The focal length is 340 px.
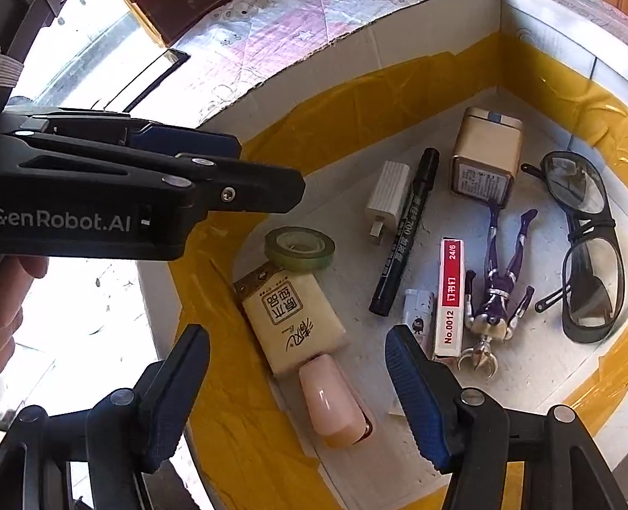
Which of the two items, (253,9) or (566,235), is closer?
(566,235)

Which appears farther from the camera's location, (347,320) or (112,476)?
(347,320)

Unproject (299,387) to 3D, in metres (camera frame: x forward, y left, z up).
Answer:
(0.213, 0.009, -0.088)

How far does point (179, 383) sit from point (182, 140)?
118 millimetres

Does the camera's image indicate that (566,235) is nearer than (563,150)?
Yes

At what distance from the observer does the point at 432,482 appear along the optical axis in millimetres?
165

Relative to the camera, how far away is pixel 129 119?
13.6 cm

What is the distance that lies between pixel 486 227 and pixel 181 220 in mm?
212

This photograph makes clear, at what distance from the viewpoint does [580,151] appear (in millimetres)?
202

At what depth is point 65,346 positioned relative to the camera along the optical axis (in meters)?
0.302

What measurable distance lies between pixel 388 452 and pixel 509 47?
31.4cm

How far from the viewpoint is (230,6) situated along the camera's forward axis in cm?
48.3

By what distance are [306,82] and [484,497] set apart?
0.195 m

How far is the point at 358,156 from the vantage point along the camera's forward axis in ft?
0.798

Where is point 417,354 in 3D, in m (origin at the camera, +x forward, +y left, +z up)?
(0.098, -0.032, -0.031)

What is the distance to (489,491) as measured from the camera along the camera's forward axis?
4.8cm

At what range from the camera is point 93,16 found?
2.702m

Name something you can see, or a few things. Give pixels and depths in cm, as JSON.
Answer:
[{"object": "white charger", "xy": [388, 200], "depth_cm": 22.0}, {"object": "tissue pack", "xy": [295, 326], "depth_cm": 20.8}, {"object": "small tan box", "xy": [484, 167], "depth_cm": 19.2}, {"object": "pink bottle", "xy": [333, 408], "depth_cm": 16.5}, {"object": "open box", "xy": [462, 29], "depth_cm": 18.2}, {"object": "black marker", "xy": [404, 233], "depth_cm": 22.4}]
